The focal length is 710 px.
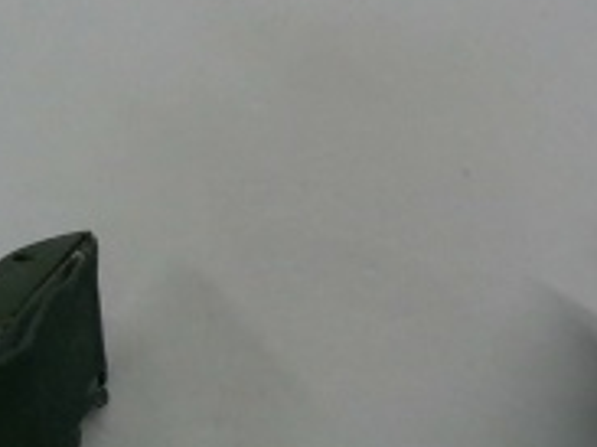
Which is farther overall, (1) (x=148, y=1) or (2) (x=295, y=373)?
(1) (x=148, y=1)

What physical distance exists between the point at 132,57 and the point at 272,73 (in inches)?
1.05

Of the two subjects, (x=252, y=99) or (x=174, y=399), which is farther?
(x=252, y=99)

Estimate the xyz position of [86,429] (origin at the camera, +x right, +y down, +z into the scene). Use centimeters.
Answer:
(-3.0, 2.9, 10.0)

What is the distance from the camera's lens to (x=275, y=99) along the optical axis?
13.0 cm

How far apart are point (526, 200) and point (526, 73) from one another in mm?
29

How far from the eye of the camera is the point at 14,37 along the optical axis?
0.14 metres

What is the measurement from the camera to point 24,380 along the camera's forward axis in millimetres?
67

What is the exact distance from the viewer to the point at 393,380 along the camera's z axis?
0.10m

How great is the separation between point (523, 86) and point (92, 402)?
9.3cm

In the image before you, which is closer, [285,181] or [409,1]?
[285,181]

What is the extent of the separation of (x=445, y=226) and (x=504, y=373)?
26 millimetres

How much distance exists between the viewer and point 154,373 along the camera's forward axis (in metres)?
0.10

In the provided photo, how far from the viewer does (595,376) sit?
0.10 metres

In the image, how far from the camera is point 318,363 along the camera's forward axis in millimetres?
105

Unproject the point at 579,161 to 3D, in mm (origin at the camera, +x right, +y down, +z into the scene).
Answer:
(50, -11, 124)

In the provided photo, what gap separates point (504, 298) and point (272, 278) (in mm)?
36

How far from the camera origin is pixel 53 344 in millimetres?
74

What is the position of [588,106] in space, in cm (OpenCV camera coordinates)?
(5.4, -2.2, 13.1)

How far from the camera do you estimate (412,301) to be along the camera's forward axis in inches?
4.33

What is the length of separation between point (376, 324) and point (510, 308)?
0.02 meters
